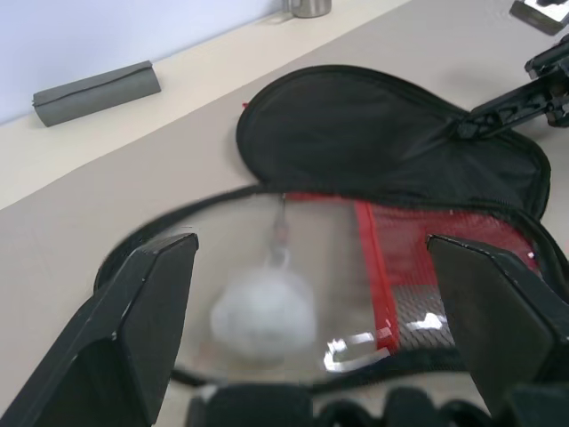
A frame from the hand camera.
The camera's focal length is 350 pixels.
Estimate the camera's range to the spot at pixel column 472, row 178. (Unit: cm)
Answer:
28.3
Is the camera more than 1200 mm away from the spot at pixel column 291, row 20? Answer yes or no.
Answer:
no
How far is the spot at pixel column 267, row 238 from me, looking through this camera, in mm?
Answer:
248
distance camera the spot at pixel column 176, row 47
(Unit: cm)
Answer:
60.8
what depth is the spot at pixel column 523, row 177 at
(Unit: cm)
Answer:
27.6
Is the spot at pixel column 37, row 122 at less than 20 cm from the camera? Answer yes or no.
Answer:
no
